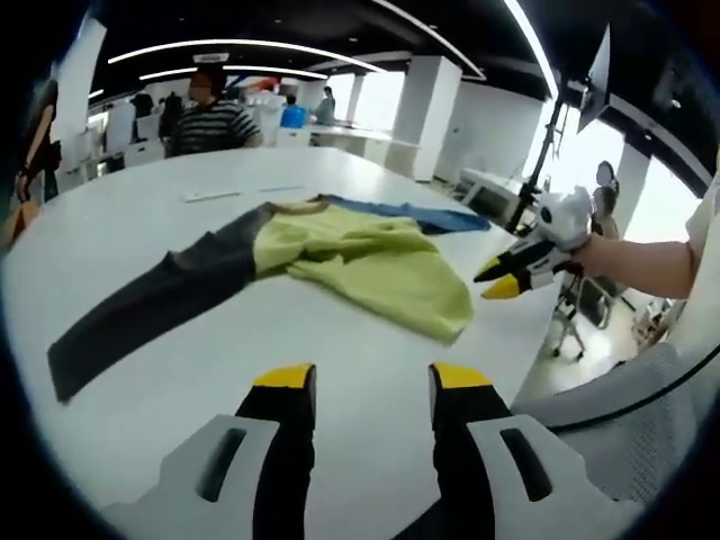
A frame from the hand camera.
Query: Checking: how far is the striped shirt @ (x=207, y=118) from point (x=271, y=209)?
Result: 0.882 m.
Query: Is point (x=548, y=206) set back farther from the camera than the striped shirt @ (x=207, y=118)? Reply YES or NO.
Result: NO.
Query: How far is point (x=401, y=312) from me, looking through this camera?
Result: 0.251 m.
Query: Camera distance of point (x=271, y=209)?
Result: 0.382 m.
